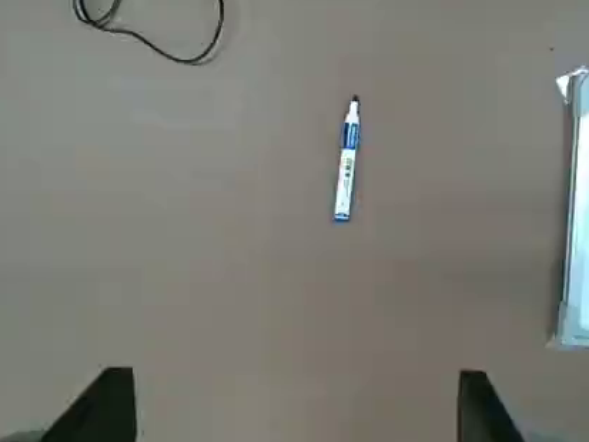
How far into the scene is the point at (524, 278), counting from the camera, in inches?

23.7 inches.

How far is the marker located at (350, 158) from the point at (518, 83), in inches?

7.8 inches.

Using depth, how far is the point at (431, 120) from the point at (524, 278), in inches?

8.0 inches.

What's the range from the camera to the marker located at (350, 158), in inches?

23.3 inches.

Camera-to-point at (505, 305) range, in inches?

24.0 inches.

Depth estimate for the point at (431, 120), please. (in inches)

23.1 inches.

